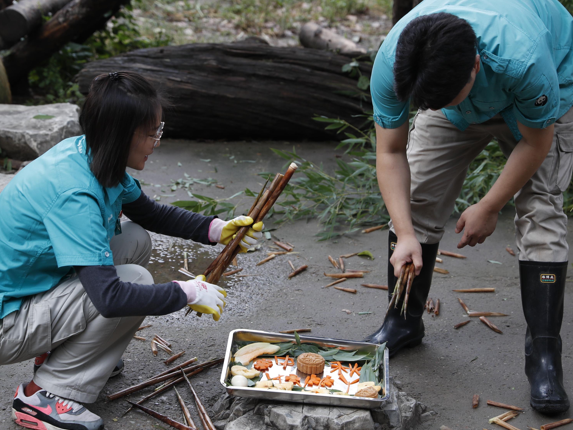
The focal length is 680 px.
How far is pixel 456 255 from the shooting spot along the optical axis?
384 cm

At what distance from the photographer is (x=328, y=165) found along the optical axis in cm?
510

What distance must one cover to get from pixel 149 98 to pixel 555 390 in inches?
69.9

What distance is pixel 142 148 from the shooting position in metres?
2.19

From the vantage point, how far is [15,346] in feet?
7.25

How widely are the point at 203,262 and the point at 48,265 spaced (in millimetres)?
1503

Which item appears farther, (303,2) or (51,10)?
(303,2)

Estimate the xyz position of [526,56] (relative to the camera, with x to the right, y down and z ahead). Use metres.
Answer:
(0.73, -0.48, 2.08)

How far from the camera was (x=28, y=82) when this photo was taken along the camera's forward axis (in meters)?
6.25

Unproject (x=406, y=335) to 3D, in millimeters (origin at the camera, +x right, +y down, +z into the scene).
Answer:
(505, 508, 2891)

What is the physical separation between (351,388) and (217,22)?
674 cm

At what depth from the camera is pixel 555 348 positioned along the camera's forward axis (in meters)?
2.58

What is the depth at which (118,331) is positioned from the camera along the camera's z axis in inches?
90.5

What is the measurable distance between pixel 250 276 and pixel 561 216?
162 cm

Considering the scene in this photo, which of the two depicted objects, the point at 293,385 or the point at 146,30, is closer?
the point at 293,385

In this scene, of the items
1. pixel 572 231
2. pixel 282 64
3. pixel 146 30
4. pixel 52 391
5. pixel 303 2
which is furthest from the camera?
pixel 303 2

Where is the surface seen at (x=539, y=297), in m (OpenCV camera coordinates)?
(0.95, 0.31, 2.57)

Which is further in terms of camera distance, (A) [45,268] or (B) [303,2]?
(B) [303,2]

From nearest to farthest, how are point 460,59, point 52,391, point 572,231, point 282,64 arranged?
point 460,59 < point 52,391 < point 572,231 < point 282,64

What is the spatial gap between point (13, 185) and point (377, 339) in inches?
60.8

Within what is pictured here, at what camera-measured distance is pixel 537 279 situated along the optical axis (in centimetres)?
256

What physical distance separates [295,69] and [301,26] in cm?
193

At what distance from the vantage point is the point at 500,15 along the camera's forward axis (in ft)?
6.98
